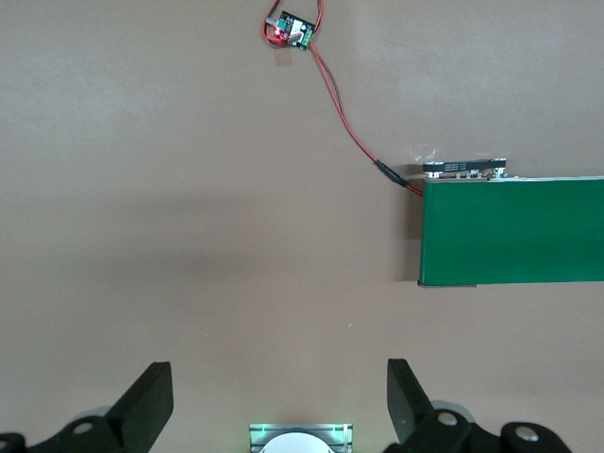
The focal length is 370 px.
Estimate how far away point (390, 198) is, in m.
0.565
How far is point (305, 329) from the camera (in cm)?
63.0
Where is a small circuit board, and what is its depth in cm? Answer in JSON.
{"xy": [294, 28], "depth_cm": 49.3}
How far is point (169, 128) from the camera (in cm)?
54.5
